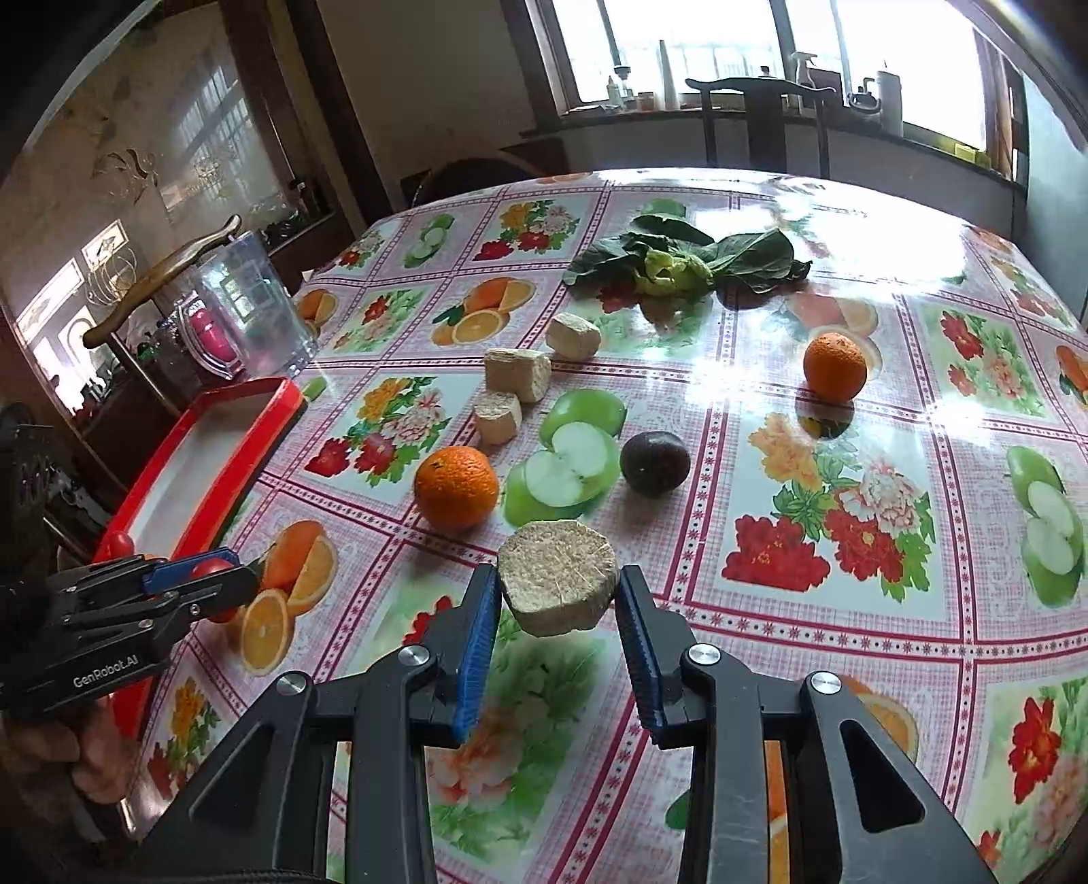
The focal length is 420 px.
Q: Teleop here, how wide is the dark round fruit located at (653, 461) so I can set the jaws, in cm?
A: 2.7 centimeters
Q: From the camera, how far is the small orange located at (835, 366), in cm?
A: 16.2 centimeters
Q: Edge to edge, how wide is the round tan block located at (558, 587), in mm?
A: 32 millimeters
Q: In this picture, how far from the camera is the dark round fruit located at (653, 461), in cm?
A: 15.7 centimeters
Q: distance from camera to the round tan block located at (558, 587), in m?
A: 0.108 meters
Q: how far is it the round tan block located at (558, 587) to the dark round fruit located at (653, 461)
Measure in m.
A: 0.070 meters
